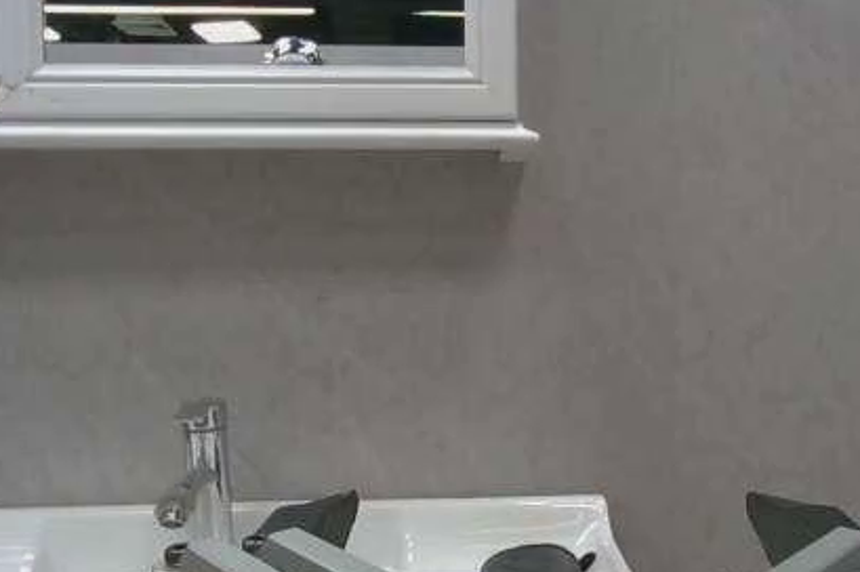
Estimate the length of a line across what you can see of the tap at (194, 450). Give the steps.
Physical span ≈ 11.2 cm
Edges: (194, 402), (194, 516)
Span in the image = 516 - 402 = 114 px
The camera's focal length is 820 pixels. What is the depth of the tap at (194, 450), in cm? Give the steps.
Distance = focal length · physical span / span in the image = 820 · 11.2 / 114 = 80.6 cm
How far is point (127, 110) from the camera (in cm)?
73.0
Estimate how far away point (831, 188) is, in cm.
90.4
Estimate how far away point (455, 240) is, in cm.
87.4
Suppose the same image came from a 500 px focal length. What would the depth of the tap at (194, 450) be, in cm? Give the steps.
Distance = focal length · physical span / span in the image = 500 · 11.2 / 114 = 49.1 cm
